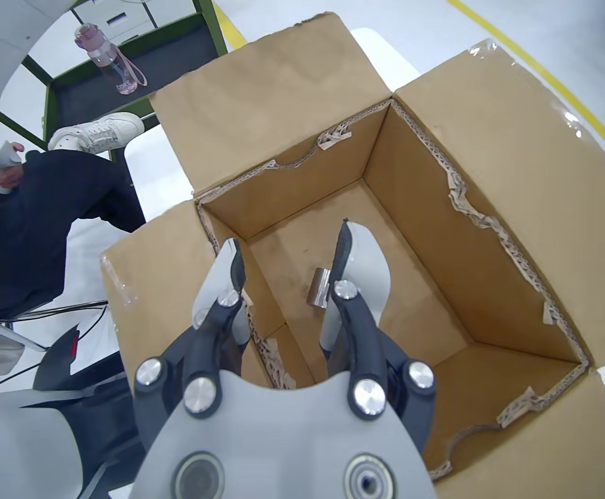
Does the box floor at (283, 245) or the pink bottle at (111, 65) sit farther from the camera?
pink bottle
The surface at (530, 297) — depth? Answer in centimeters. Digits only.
17.5
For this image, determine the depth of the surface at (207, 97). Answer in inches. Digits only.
8.6
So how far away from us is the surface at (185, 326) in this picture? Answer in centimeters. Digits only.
18.4
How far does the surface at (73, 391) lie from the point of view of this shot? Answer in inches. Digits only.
21.2
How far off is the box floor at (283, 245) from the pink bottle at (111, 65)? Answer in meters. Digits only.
0.815
